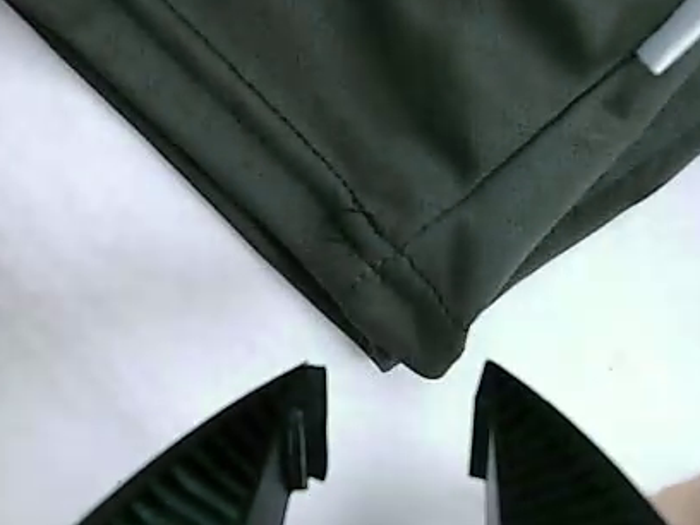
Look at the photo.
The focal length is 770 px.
I'd like to know which is nearer the camera: the spot at <153, 522> or the spot at <419, 241>.
A) the spot at <419, 241>
B) the spot at <153, 522>
B
If you stretched a string from the spot at <419, 241> straight to the spot at <35, 127>, how long would it be?
A) 3.4 inches
B) 1.8 inches
A
The spot at <35, 127> is how far from the camera?
A) 4.7 inches
B) 6.7 inches
B
Of the two, the spot at <326, 340> and the spot at <596, 138>, which one is farther back?
A) the spot at <326, 340>
B) the spot at <596, 138>
A
From the viewpoint of this shot, is the spot at <555, 278> under 4 inches away?
A) No
B) Yes
A
